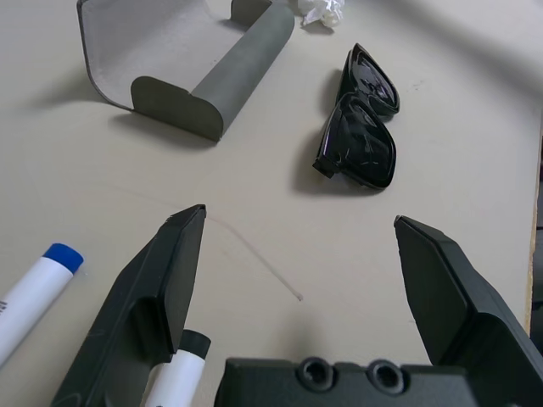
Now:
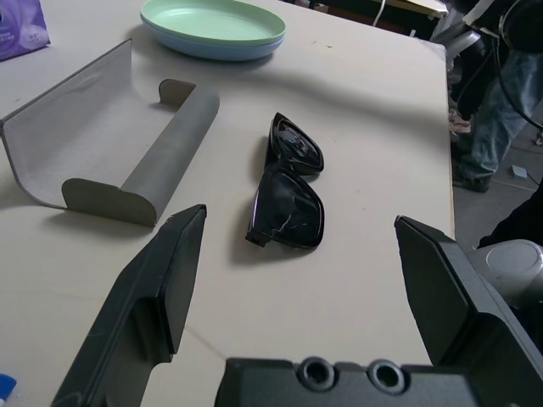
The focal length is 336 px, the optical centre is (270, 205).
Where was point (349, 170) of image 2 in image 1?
[425, 118]
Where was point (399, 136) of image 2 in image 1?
[485, 90]
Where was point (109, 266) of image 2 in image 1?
[172, 172]
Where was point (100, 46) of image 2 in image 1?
out of view
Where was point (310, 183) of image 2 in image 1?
[385, 123]
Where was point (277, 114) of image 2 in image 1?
[357, 44]
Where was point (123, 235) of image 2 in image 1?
[187, 145]
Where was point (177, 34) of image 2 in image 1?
out of view
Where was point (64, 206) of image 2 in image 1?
[131, 107]
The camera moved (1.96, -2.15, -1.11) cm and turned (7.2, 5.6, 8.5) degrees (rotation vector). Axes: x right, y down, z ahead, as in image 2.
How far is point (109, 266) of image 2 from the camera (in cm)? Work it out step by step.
In image 1: (172, 172)
Lens distortion: small
With the camera's turn undone = (172, 172) rotated by (-7.2, -5.6, -8.5) degrees = (135, 232)
Disparity in y = 232 − 266 = -34 px
Pixels from centre = 232 − 205 = 27 px
Depth = (focal length × move down − pixels from centre × move ahead) ÷ disparity = (336 × (-2.15) − 27 × (-1.11)) ÷ (-34) = (-722.4 − (-29.97)) ÷ (-34) = -692.43 ÷ (-34) = 20.4 cm
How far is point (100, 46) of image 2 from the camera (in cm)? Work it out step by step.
In image 1: out of view, so can't triangulate
Depth ≈ 40.6 cm
